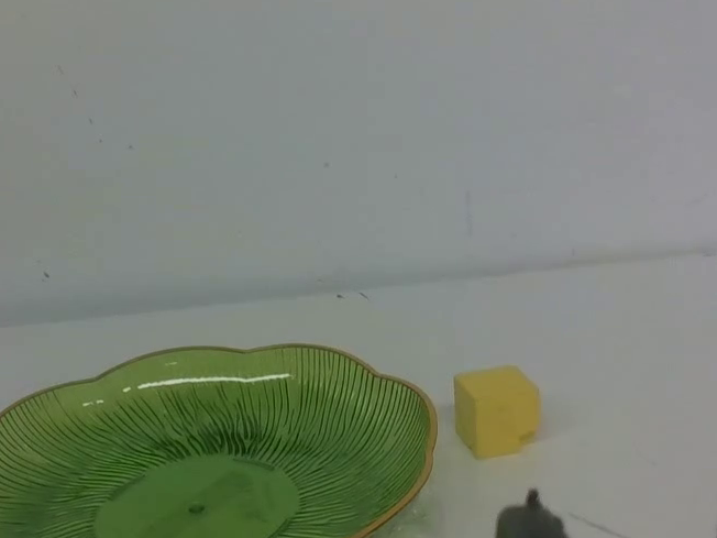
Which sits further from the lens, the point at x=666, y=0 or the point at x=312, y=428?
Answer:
point at x=666, y=0
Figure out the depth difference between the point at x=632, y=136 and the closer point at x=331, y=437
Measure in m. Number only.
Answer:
0.232
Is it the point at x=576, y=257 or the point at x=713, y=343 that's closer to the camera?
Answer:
point at x=713, y=343
